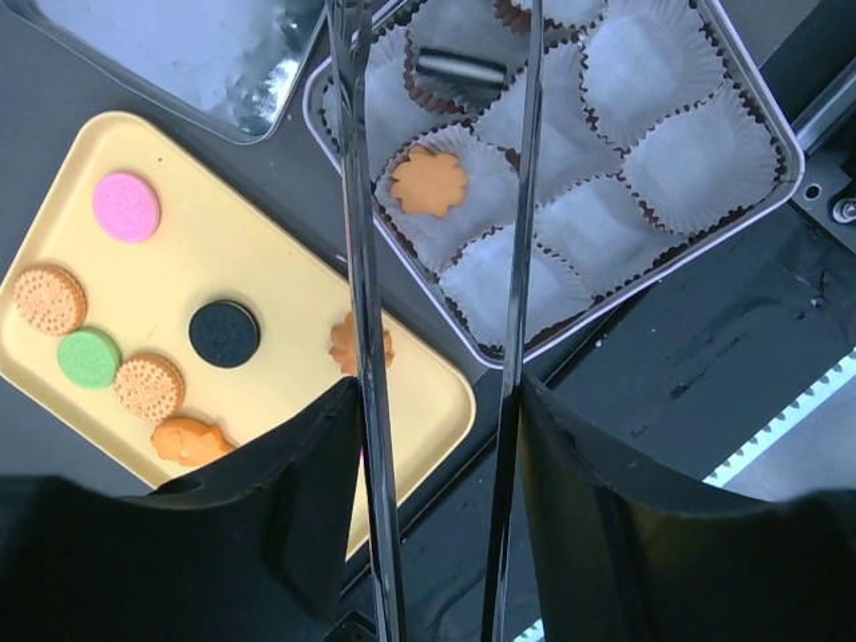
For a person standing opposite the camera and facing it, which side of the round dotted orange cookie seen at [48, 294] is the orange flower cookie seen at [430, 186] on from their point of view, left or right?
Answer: Left
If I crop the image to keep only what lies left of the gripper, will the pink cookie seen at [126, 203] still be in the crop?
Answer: Yes
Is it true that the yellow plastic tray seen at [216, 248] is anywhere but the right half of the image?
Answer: Yes
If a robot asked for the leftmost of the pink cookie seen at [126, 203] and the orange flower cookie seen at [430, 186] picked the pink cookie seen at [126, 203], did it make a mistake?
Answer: No
